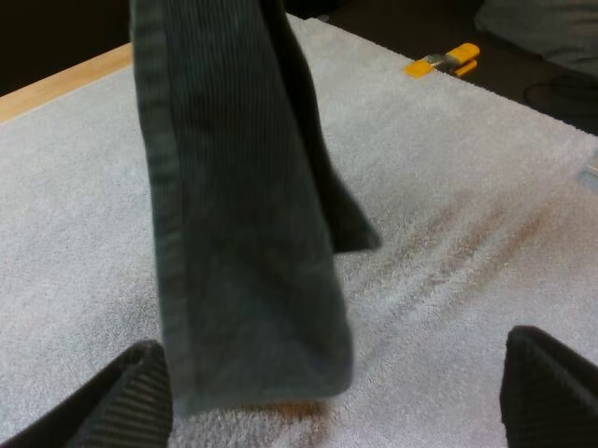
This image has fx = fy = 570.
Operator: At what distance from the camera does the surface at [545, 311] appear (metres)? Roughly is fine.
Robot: 0.48 metres
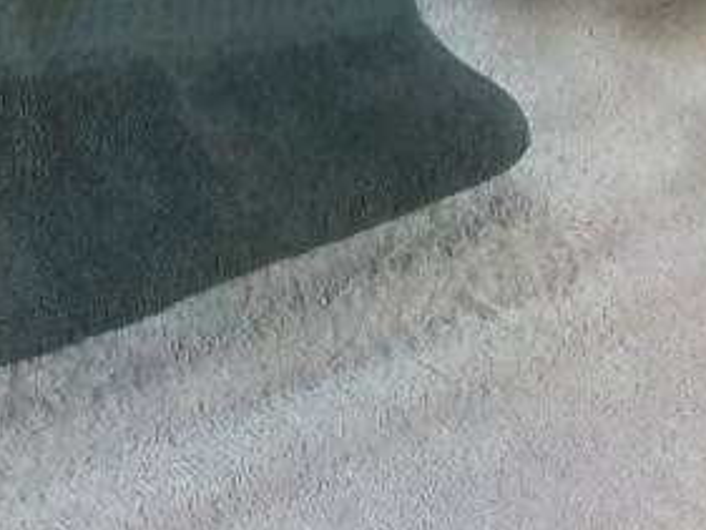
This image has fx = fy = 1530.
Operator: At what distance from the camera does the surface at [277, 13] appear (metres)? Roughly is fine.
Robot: 0.43 metres
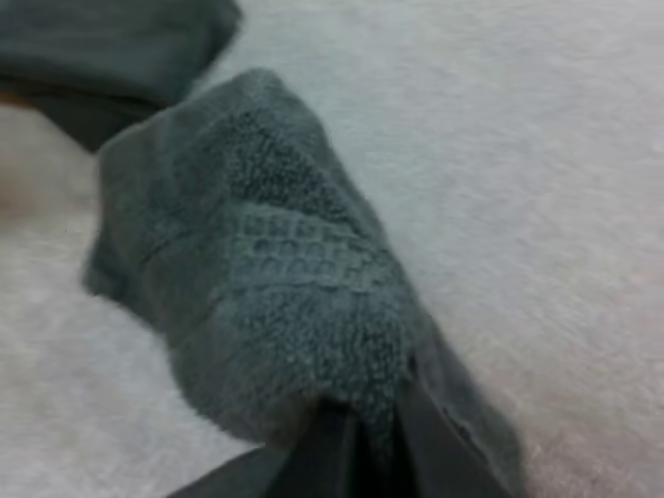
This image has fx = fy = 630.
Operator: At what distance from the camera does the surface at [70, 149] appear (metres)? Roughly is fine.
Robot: 0.41 metres
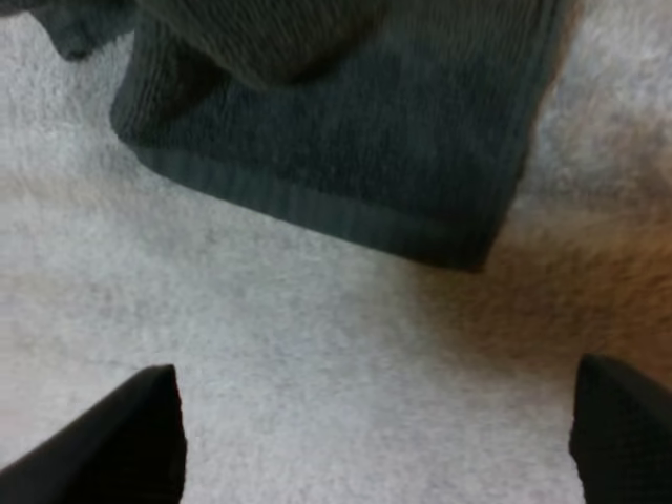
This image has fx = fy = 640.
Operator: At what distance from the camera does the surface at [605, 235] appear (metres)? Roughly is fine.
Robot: 0.18 metres
